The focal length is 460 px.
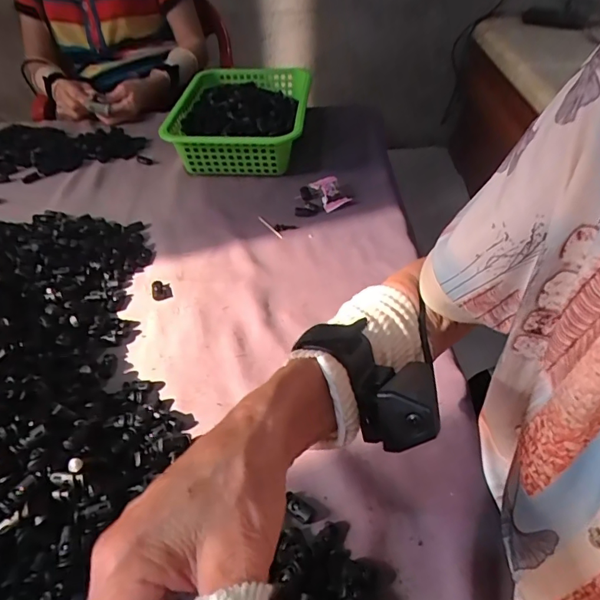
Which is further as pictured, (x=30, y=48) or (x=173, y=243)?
(x=30, y=48)

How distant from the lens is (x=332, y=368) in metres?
0.253

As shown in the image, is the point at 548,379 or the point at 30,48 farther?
the point at 30,48

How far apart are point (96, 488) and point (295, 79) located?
2.602ft

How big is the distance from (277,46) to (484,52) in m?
0.680

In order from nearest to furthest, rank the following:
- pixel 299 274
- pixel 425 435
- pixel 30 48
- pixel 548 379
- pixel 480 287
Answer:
pixel 425 435 < pixel 548 379 < pixel 480 287 < pixel 299 274 < pixel 30 48

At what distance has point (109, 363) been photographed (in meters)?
0.481

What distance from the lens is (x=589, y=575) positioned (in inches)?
10.12

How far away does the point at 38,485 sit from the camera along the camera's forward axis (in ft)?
1.142

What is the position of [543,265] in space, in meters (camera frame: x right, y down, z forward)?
(0.137, -0.019, 0.259)

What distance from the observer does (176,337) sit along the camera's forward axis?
0.512 m

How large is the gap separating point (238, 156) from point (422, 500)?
55.6 cm

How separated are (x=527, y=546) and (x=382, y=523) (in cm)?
11.1

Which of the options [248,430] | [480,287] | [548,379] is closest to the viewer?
[248,430]

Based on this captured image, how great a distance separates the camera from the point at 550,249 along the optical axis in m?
0.252

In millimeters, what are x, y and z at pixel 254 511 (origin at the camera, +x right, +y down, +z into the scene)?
(-17, 79, 172)

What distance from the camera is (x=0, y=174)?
30.30 inches

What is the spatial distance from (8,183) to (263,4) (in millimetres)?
1214

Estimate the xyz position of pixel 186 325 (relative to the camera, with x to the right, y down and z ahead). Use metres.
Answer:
(-0.129, 0.029, 0.527)

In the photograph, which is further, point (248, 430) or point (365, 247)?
point (365, 247)

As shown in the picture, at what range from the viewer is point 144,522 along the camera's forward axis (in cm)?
16.5

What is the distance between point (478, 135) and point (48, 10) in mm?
1177

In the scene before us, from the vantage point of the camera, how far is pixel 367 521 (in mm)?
361
